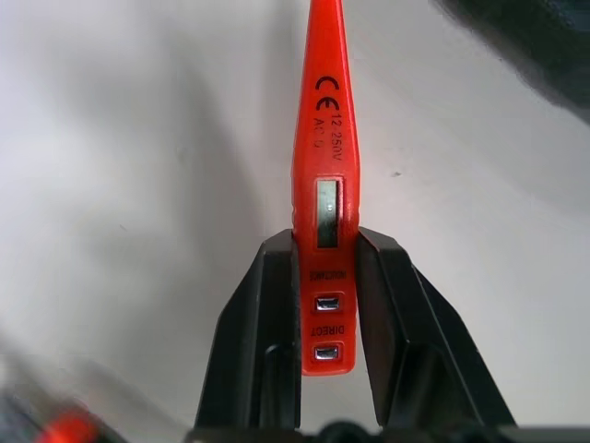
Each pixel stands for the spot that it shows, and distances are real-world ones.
Distance between the point at (171, 146) and the point at (572, 61) please
Answer:
Around 12.0 cm.
does the point at (212, 59) sit further than 6 cm away from the lens
Answer:
Yep.
Estimate how far from the lens the point at (171, 146) is.
Answer:
Around 11.3 cm.
How far off is the point at (59, 230) from whoever took this picture?
Answer:
Around 11.3 cm.
Where along the depth axis is the point at (433, 203), counting from the camera?
Answer:
Around 11.6 cm.
How far from the camera would you say the point at (572, 61) is?
Answer:
Around 10.1 cm.
